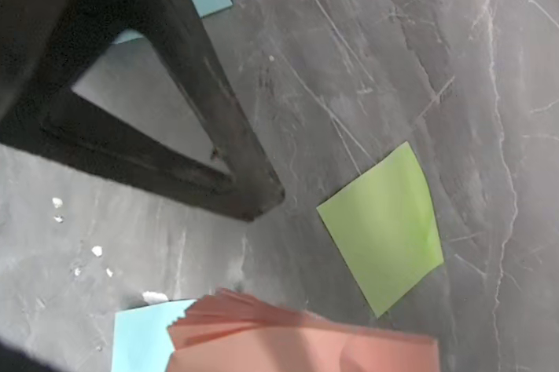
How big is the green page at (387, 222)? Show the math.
True span ≈ 7.3 cm
Opposite edges: (361, 175), (419, 279)
Span in pixels = √((419 - 361)² + (279 - 175)²) = 119 px
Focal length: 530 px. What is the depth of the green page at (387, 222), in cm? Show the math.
Distance from the camera = focal length · true span / span in pixels = 530 · 7.3 / 119 = 32.5 cm
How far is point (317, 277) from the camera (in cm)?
30.7
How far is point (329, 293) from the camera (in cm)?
31.0
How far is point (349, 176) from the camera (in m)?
0.32
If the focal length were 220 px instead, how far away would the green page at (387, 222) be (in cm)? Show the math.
Distance from the camera = focal length · true span / span in pixels = 220 · 7.3 / 119 = 13.5 cm
